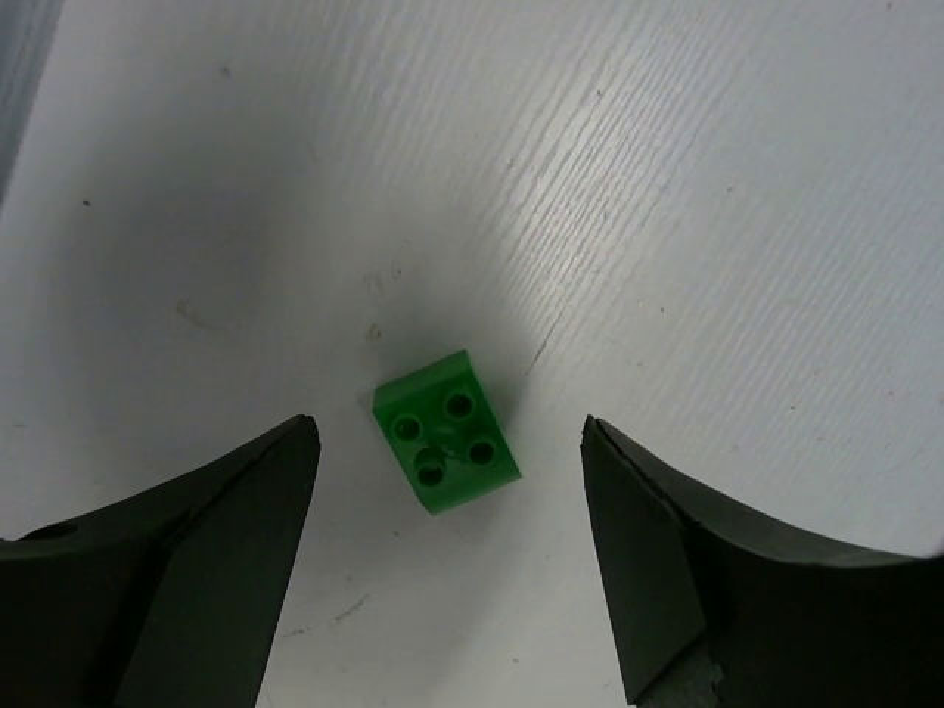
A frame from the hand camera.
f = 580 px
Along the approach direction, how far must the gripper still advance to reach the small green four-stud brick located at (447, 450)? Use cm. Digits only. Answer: 0.6
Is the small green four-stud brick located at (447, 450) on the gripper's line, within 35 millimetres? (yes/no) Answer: Yes.
